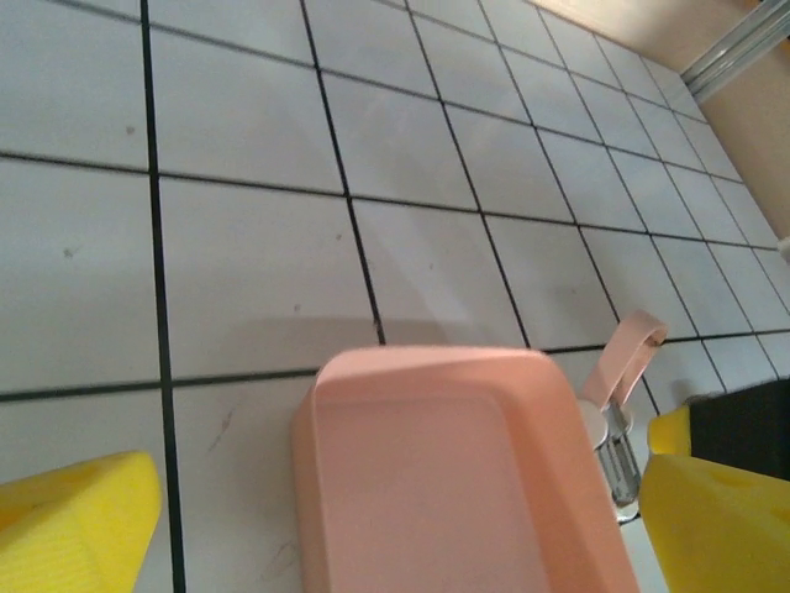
[INFO] the pink tray at pixel column 446, row 466 left-right relation to gripper: Right.
[INFO] remaining stroke from the fingertips to the pink tray at pixel column 446, row 466: 10.1 cm.
